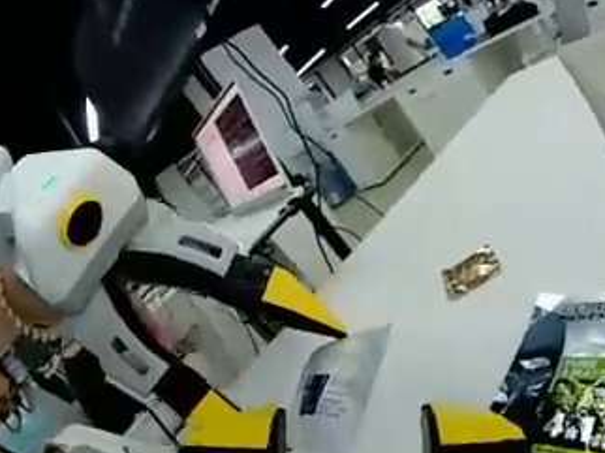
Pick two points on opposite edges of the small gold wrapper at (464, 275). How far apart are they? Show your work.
Physical size ~ 6.5 cm
Opposite edges: (446, 287), (497, 256)
Size in pixels = sqrt((497 - 446)**2 + (287 - 256)**2) = 60 px
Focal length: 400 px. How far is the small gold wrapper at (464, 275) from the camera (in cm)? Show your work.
Distance = focal length * physical size / size in pixels = 400 * 6.5 / 60 = 43.3 cm
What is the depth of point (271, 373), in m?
0.511
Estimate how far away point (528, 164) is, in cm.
52.4
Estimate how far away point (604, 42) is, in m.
0.122
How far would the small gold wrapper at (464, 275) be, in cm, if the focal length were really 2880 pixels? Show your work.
Distance = focal length * physical size / size in pixels = 2880 * 6.5 / 60 = 312.0 cm
